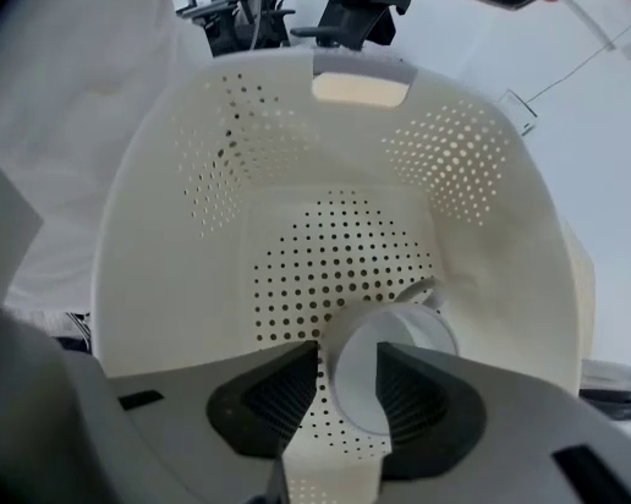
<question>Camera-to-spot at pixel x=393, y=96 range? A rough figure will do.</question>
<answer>12 cm.</answer>
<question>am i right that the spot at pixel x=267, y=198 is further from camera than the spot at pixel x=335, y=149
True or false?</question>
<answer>True.</answer>
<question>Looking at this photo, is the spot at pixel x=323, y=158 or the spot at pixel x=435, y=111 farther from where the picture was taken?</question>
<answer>The spot at pixel x=323, y=158.</answer>
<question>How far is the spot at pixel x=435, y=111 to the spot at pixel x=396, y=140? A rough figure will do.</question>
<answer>5 cm.</answer>
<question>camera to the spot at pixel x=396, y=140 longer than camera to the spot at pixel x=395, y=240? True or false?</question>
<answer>False.</answer>
